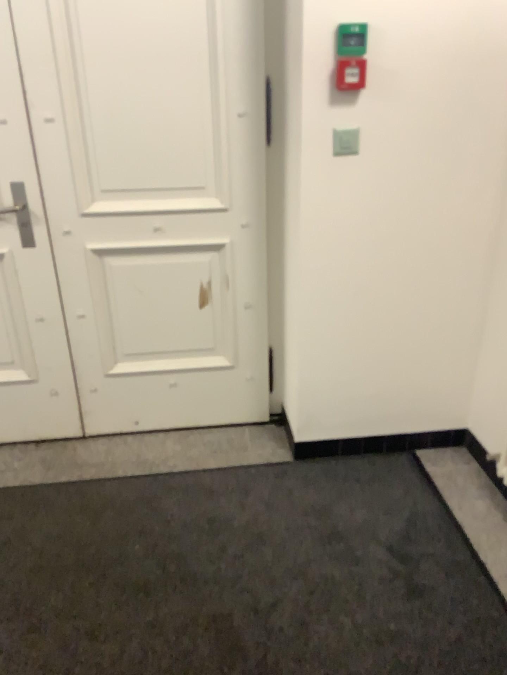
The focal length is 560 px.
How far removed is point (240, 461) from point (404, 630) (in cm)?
95

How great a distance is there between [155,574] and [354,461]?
3.07ft

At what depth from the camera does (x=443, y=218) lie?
2002mm

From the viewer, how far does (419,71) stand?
1.79 m

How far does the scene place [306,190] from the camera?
191 cm

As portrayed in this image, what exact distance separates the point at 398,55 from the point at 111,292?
1371 millimetres

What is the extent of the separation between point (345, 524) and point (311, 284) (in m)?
0.88

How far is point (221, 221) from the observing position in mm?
2209

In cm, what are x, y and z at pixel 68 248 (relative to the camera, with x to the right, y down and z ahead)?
(-72, -32, 220)

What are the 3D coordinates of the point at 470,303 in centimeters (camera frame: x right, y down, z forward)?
(84, -10, 215)

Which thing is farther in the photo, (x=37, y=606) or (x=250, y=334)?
(x=250, y=334)

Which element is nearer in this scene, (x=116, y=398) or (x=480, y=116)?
(x=480, y=116)

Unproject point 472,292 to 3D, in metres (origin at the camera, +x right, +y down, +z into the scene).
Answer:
(0.84, -0.14, 2.13)

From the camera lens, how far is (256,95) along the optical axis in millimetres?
2037

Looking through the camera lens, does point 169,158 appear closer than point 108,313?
Yes

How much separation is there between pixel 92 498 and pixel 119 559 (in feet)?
1.17

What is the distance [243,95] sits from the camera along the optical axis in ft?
6.65

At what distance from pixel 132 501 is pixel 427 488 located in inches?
45.2

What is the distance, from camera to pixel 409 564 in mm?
1836

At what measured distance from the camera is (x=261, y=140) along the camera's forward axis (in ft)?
6.89

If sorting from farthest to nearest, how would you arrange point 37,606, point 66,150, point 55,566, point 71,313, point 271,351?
point 271,351 → point 71,313 → point 66,150 → point 55,566 → point 37,606

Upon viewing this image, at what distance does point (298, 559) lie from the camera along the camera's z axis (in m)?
1.86

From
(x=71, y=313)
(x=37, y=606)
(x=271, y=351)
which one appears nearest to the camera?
(x=37, y=606)
